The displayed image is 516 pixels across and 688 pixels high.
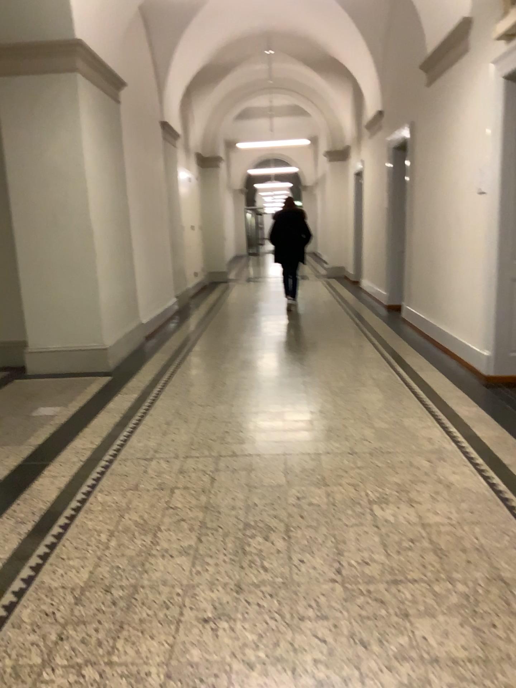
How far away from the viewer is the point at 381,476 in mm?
3100

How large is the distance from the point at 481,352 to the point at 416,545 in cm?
288

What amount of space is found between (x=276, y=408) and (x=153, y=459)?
46.3 inches

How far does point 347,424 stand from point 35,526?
208cm

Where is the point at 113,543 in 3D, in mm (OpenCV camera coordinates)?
(-642, 921, 2535)

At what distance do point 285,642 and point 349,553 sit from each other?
23.0 inches

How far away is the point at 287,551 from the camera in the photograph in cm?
242

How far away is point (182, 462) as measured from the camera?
3365 mm

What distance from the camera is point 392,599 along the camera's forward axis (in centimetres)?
209

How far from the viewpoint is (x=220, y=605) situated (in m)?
2.09

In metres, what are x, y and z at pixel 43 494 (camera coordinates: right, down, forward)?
(-1.14, 0.85, 3.04)

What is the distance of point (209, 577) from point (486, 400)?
2.82 m

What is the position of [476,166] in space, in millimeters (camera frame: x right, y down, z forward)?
(1921, -1491, 4988)

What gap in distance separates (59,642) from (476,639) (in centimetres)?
139

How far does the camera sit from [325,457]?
11.1 feet

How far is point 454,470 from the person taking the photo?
313 centimetres

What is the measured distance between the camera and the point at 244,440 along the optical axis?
144 inches

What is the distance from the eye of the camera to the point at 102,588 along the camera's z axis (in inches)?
87.3
